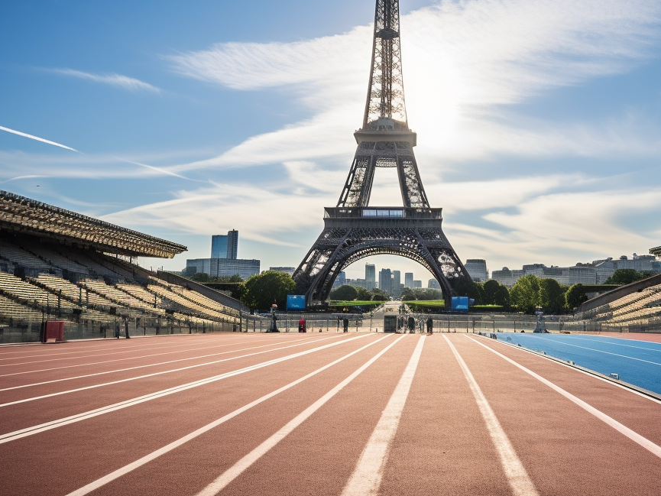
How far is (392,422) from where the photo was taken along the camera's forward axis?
6693 mm

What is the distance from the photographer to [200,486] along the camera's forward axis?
4.52 m

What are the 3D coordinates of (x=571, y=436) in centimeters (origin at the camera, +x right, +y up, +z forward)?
(277, -218, 563)

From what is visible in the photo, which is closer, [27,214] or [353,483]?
[353,483]

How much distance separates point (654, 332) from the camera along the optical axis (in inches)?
1235

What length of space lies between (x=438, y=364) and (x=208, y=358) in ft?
23.1

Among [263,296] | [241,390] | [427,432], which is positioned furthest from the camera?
[263,296]

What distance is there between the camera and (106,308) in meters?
34.4

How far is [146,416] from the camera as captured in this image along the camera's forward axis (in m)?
7.45

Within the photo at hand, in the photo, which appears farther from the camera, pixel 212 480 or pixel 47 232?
pixel 47 232

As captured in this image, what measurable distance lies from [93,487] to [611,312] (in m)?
48.6

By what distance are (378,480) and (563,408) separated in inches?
158

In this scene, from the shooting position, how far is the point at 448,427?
6328 millimetres

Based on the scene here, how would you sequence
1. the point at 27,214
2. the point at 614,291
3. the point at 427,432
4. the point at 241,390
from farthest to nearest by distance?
the point at 614,291
the point at 27,214
the point at 241,390
the point at 427,432

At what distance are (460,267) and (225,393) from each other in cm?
4679

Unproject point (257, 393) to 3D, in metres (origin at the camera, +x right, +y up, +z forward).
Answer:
(-1.16, -2.47, 9.20)

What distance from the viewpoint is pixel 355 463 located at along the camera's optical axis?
499 cm

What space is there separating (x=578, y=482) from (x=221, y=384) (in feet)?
24.2

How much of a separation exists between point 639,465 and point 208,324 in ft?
113

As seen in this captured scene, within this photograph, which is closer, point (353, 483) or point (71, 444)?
point (353, 483)

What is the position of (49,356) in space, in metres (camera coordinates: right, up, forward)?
(-8.46, -3.33, 17.75)

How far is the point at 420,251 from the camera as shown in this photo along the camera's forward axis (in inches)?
2186

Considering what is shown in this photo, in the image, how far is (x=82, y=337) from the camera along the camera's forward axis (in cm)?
2679
